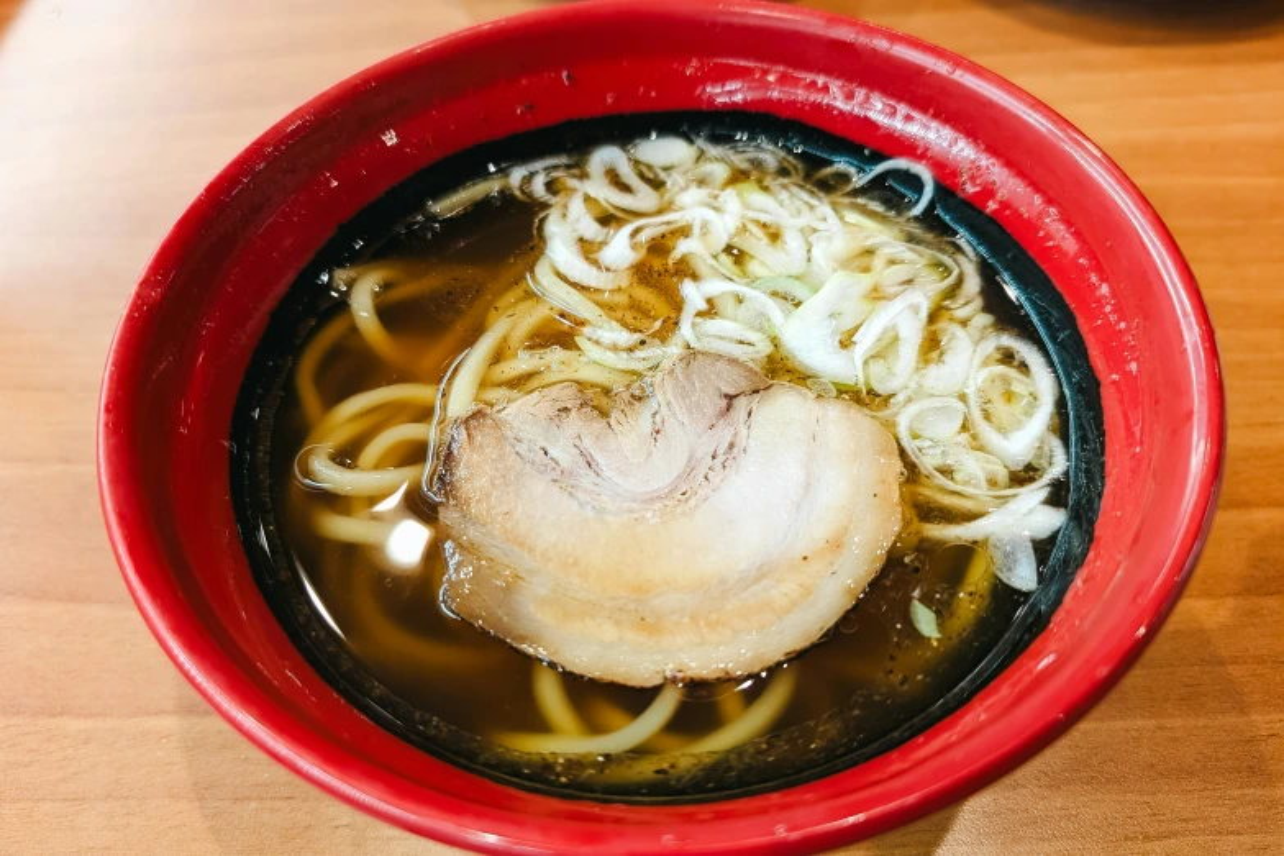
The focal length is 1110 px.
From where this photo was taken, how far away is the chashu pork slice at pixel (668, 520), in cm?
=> 19.0 centimetres
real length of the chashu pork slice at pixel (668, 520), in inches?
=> 3.0 inches
